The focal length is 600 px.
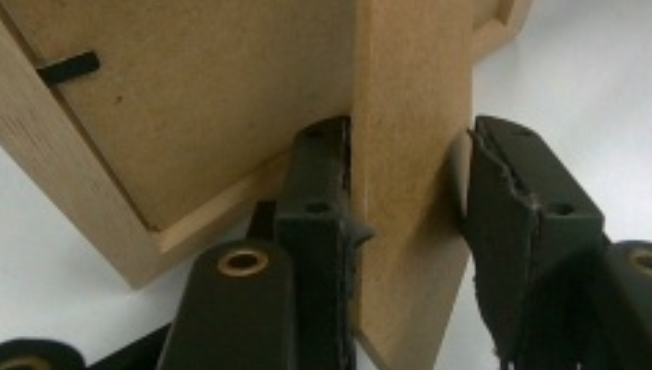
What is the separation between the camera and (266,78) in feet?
0.409

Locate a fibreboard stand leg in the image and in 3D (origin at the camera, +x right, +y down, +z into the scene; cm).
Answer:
(407, 26), at (1.2, -2.3, 8.3)

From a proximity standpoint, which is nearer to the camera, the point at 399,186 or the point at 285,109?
the point at 399,186

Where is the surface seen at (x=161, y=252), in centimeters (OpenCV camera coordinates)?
(-3.6, 1.5, 13.4)

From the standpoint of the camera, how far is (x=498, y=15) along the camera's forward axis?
0.162 meters

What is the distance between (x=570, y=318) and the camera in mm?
76

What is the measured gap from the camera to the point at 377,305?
81mm

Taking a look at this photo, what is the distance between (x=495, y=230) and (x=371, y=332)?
2.3 cm

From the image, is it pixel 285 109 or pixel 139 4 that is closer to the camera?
pixel 139 4

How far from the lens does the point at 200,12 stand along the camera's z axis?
102mm

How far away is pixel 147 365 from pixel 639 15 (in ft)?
0.550

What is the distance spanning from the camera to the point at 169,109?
0.370ft

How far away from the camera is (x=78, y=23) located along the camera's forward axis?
8.9 cm

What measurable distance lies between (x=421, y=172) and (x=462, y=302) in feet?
0.155

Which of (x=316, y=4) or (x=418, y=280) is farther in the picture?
(x=316, y=4)

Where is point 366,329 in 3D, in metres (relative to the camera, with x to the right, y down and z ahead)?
(0.005, 0.019, 0.079)

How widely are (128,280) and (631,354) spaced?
104 mm

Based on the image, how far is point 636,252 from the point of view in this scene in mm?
70
